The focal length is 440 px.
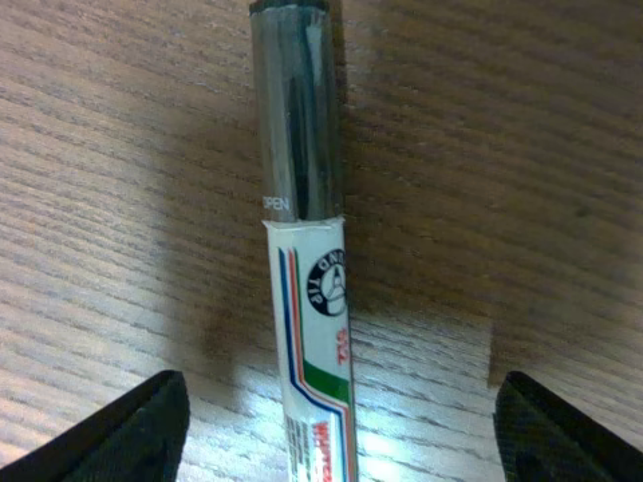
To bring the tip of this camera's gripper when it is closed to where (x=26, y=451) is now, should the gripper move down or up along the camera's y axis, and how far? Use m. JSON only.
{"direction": "down", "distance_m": 0.022}

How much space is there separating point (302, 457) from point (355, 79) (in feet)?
0.260

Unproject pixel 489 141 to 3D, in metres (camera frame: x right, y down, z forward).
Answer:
(0.035, -0.021, 0.088)

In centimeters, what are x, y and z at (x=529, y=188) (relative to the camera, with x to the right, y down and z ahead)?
(4.4, -1.1, 9.0)

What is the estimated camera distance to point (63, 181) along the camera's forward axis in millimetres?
99

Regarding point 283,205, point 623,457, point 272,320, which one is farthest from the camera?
point 272,320

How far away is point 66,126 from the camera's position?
3.77 inches

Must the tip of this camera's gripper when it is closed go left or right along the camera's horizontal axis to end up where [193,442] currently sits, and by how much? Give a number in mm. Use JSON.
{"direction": "left", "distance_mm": 35}

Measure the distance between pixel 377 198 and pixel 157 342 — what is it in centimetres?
6.3

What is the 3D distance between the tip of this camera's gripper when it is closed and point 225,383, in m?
0.029

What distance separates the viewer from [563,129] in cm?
8.6

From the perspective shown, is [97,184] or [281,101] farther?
[97,184]

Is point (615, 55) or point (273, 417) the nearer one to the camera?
point (615, 55)

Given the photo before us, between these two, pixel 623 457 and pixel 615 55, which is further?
pixel 615 55

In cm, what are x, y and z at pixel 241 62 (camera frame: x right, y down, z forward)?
(-1.6, -3.6, 8.9)

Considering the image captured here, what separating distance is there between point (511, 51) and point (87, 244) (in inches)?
3.95

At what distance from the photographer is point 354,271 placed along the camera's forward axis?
9.7 cm

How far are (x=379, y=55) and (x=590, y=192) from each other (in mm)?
52

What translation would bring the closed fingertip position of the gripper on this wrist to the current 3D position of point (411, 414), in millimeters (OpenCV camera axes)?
(19, 8, 9)

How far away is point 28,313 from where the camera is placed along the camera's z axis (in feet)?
0.353

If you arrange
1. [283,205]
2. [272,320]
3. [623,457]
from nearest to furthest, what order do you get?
[623,457] < [283,205] < [272,320]

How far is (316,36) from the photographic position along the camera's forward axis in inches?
2.98

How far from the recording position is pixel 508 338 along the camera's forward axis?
0.320 ft

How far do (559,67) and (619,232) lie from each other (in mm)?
37

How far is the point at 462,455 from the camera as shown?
4.17 inches

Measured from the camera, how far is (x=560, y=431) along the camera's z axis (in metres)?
0.067

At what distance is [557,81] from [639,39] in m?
0.017
